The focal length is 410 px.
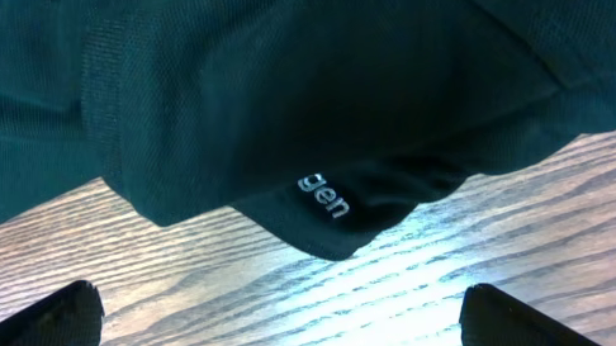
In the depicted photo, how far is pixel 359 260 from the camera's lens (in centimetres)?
16.1

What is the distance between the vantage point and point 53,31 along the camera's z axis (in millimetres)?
137

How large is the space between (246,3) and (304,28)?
0.75 inches

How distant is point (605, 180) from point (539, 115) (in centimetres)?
4.3

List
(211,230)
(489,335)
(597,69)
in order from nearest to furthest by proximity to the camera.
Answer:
(489,335)
(597,69)
(211,230)

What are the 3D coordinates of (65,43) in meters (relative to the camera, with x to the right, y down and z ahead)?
(-0.086, -0.046, 0.137)

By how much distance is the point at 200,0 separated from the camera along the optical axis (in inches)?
4.65

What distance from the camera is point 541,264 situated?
0.155 meters

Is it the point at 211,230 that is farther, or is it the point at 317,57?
the point at 211,230

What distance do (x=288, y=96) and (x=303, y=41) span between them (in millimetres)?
17

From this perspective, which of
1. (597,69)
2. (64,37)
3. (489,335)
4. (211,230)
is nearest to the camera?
(489,335)

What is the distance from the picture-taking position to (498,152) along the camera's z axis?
12.8 centimetres

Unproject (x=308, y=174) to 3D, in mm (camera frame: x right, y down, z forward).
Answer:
(0, 0, 131)

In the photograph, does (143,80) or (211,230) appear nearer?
(143,80)

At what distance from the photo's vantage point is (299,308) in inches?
6.71

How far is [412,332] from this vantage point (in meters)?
0.168

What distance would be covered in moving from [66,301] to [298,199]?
0.254 feet

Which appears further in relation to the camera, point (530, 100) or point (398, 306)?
point (398, 306)

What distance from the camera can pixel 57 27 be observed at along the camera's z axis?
0.448 ft

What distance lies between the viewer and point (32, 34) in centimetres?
13.8

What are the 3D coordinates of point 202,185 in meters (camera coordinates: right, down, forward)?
(-0.033, 0.004, 0.128)

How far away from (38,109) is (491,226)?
17.1 centimetres

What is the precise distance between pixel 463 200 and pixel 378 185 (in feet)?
0.119
